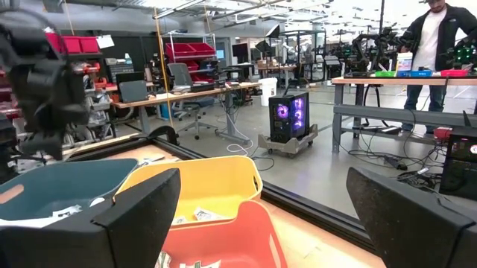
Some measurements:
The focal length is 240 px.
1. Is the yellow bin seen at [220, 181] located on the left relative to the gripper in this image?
yes
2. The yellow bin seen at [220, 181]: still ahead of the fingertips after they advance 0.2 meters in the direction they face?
yes
